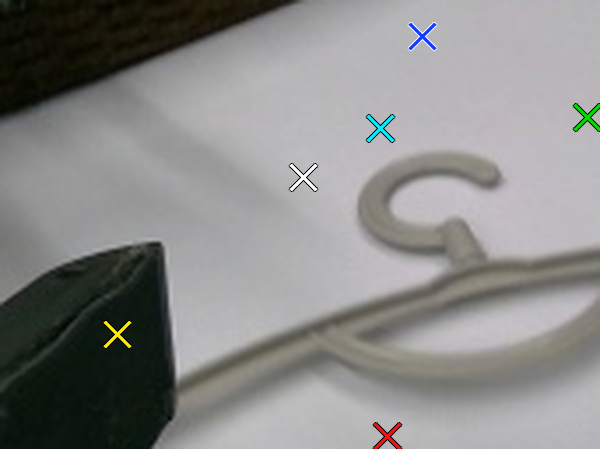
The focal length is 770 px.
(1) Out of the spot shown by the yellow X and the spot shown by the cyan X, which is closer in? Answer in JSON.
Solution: {"answer": "spot shown by the yellow X"}
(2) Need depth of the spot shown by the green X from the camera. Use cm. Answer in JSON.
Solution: {"answer_cm": 35.4}
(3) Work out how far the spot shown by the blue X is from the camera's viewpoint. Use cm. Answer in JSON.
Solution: {"answer_cm": 44.6}
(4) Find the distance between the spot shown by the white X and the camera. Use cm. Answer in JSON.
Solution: {"answer_cm": 35.8}
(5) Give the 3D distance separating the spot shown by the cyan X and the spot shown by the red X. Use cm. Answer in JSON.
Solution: {"answer_cm": 17.9}
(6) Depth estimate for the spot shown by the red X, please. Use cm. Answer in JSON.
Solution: {"answer_cm": 24.1}
